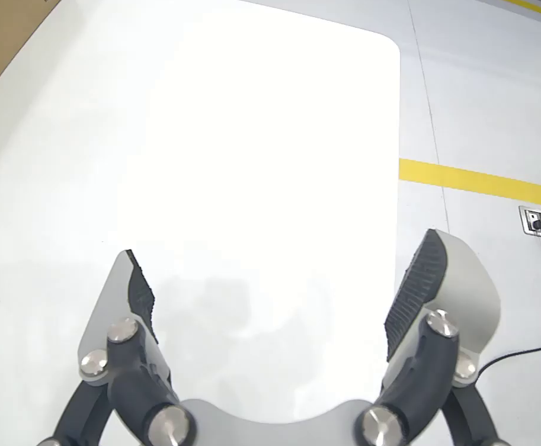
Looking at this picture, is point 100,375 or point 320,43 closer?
point 100,375

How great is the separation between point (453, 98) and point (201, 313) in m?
1.45

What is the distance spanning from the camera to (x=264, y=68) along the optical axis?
32.3 centimetres

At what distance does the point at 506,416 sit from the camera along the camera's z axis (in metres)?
0.68

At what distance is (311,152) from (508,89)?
5.303 ft

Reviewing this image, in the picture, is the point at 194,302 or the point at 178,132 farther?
the point at 178,132

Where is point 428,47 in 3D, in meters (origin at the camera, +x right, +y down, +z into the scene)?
(0.783, -0.875, 1.347)

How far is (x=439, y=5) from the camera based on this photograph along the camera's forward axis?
1.53m

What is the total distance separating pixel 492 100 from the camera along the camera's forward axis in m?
1.23

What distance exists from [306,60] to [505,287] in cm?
92.3

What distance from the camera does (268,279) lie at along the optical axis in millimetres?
228

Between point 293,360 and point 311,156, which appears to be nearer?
point 293,360

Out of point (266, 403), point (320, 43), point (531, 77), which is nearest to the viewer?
point (266, 403)

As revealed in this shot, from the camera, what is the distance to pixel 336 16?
1395mm

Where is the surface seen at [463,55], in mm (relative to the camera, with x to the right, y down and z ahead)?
(975, -846, 1352)

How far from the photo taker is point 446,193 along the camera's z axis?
3.096 feet

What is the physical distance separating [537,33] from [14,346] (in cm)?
259.7

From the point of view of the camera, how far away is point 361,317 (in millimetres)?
221

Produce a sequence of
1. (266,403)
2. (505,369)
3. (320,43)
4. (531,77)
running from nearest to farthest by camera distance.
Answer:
(266,403), (320,43), (505,369), (531,77)

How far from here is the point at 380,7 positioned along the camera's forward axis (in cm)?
146.6

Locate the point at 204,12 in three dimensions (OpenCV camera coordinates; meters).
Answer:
(-0.086, -0.263, 0.356)

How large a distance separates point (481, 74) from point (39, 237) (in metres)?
1.78

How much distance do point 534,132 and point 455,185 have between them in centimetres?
64.2
